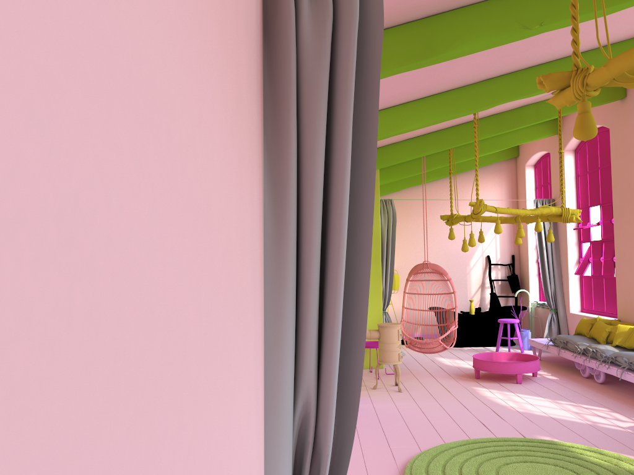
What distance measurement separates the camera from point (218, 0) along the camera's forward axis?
3.17 feet

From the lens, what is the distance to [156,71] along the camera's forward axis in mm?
577

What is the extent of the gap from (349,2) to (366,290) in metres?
0.92

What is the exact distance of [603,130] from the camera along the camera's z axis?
28.2 feet

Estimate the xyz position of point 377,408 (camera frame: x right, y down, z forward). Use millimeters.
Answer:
(674, 1821, 6064)

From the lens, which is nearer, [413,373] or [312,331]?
[312,331]

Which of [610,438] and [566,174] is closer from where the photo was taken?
[610,438]

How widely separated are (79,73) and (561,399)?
6.88 meters

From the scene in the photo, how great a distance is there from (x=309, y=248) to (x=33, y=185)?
1.39 meters

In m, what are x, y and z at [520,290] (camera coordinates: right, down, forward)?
(4.00, 0.92, 10.79)

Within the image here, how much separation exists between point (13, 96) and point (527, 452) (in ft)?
15.9

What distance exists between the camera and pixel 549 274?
981 centimetres

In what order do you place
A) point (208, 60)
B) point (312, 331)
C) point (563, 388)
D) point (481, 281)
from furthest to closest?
point (481, 281), point (563, 388), point (312, 331), point (208, 60)

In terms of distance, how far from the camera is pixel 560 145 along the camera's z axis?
7.19 metres

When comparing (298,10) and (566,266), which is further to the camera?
(566,266)

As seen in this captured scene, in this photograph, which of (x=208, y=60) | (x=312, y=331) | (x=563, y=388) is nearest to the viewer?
(x=208, y=60)

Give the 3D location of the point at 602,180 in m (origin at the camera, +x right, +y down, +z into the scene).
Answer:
(4.52, -1.00, 8.69)

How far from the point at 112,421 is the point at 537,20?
3.80 metres

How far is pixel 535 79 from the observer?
5.56 m

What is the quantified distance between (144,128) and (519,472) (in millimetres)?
4229

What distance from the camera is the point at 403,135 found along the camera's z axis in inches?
284

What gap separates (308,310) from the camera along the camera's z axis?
169 cm

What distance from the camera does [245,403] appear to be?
121 centimetres
